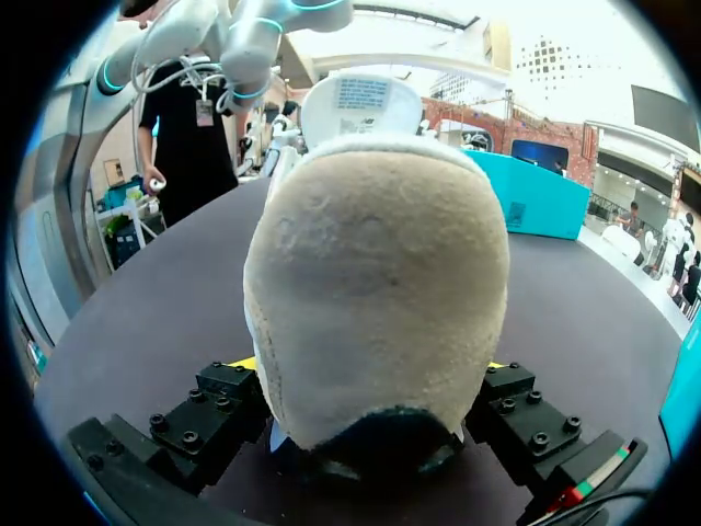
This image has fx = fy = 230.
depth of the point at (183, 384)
I'd estimate 3.9 in.
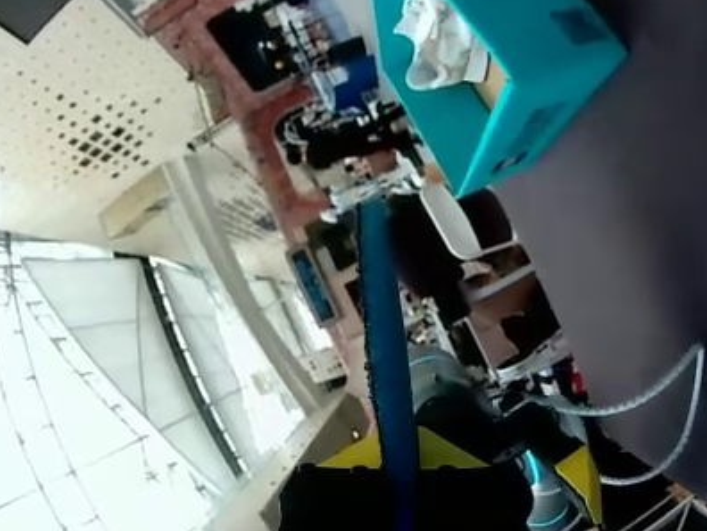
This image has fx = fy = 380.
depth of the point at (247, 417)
I'd estimate 288.8 in.
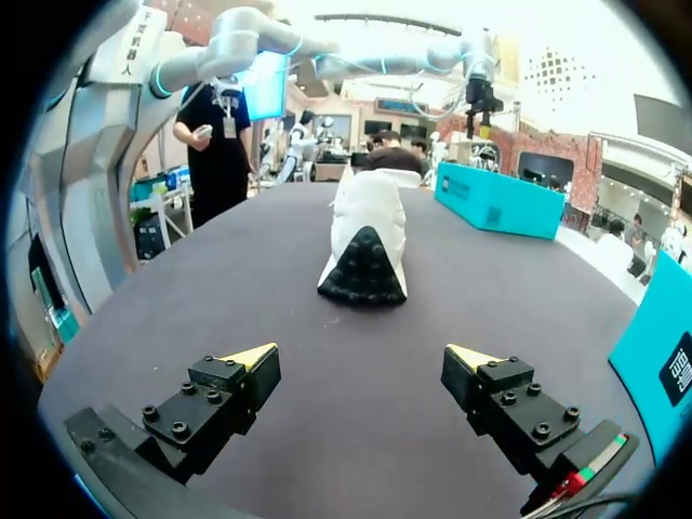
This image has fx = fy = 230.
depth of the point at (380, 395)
I'd estimate 5.3 in.
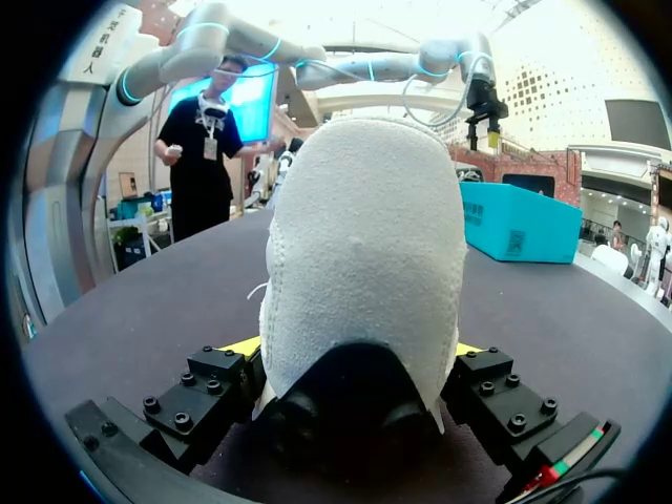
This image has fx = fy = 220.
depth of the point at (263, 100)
I'd estimate 44.5 in.
